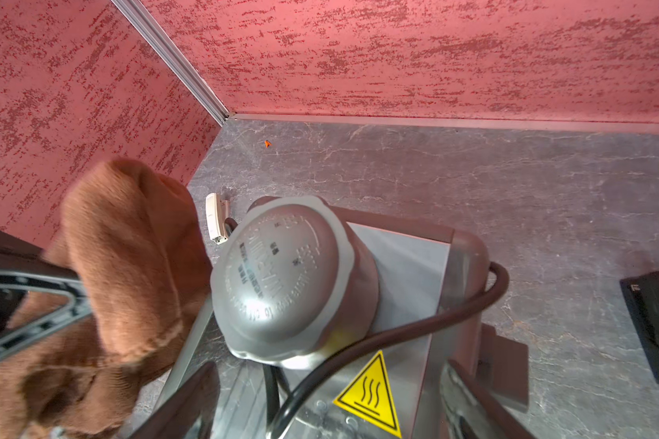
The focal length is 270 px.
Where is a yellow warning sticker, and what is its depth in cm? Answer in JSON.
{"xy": [365, 397], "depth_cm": 12.3}
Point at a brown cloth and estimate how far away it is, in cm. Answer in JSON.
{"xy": [129, 241], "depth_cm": 13.3}
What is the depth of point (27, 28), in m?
0.468
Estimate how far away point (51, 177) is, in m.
0.532
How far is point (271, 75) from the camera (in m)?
0.608
